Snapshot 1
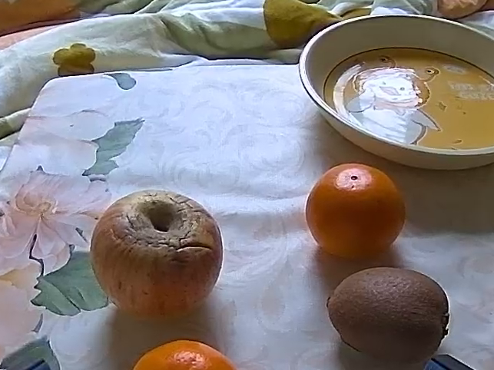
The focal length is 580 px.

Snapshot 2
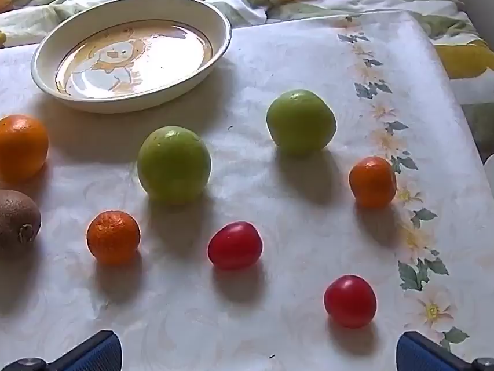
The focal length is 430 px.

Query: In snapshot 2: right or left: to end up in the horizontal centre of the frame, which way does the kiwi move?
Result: right
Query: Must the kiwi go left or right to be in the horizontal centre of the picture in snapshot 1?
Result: left
